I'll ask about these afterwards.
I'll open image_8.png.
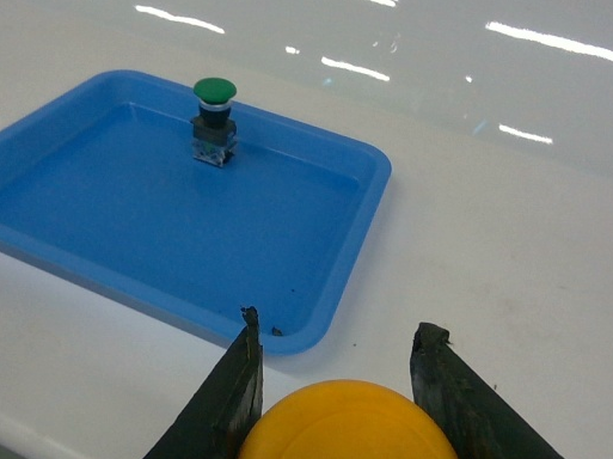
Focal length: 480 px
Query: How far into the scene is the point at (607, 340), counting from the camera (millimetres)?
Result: 384 millimeters, roughly.
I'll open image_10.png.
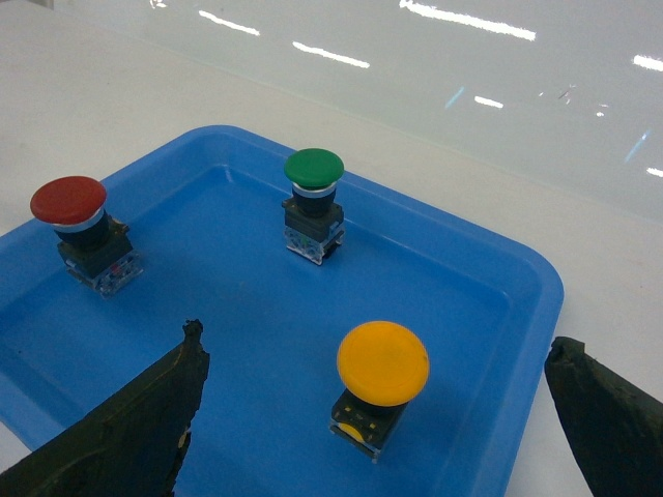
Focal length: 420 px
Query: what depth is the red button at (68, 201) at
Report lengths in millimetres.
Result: Approximately 232 millimeters.
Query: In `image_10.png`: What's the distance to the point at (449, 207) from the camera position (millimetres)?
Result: I'd estimate 363 millimeters.
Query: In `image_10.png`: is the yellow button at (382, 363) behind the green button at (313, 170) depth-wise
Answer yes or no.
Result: no
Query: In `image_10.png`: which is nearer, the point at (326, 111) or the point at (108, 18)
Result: The point at (326, 111) is the nearer one.
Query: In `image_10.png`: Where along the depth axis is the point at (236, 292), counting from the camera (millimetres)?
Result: It's about 283 millimeters away.
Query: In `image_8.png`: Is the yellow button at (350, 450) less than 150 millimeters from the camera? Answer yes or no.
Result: yes
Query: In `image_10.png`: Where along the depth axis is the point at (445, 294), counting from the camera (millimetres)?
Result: About 291 millimeters.
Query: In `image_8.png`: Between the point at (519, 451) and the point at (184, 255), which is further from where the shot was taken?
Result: Farther: the point at (184, 255)
